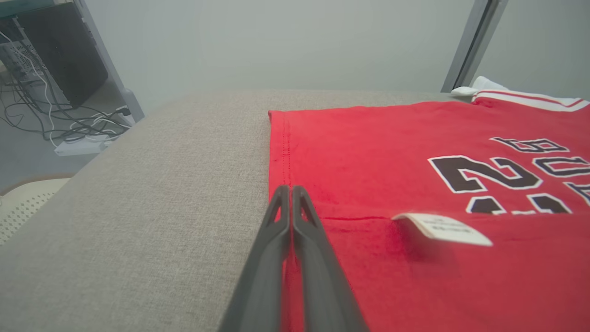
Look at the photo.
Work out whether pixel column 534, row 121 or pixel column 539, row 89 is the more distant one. pixel column 539, row 89
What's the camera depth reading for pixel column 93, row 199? 19.8 centimetres
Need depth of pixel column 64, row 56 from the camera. 112.2 centimetres
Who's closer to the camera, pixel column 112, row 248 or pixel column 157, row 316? pixel column 157, row 316
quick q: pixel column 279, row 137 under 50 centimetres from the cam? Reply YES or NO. YES
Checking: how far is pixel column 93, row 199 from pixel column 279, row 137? 17.8 centimetres
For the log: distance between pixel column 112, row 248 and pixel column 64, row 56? 161.1 centimetres
